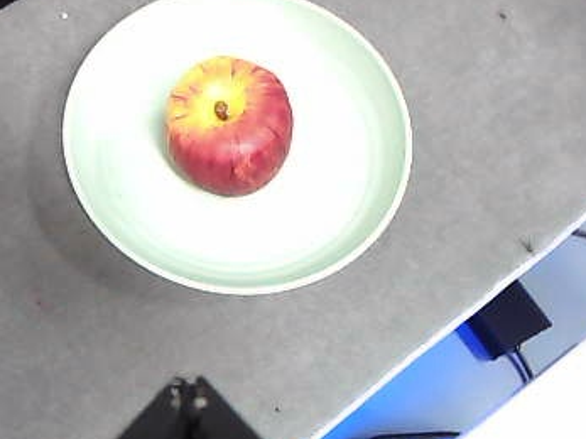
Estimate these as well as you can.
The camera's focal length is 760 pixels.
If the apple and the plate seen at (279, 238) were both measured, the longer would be the plate.
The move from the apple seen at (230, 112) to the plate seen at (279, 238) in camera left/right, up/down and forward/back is 3.0 cm right, 6.6 cm down and 3.6 cm forward.
